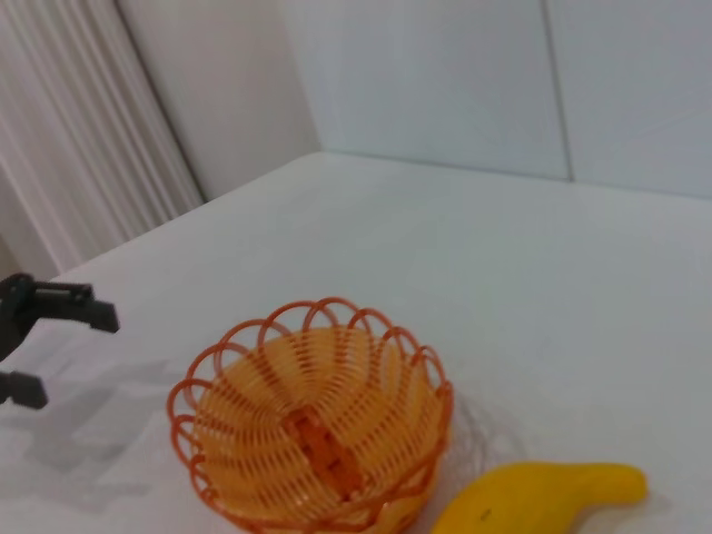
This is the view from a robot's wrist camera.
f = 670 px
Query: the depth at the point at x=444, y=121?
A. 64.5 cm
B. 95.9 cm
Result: A
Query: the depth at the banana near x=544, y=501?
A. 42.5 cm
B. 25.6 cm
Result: B
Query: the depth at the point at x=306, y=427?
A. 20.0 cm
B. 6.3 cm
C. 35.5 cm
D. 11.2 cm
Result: C
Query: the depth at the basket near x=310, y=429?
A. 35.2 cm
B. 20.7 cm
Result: A
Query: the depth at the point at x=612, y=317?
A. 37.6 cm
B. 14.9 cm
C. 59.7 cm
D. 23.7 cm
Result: A
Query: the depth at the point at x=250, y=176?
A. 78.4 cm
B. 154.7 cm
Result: B
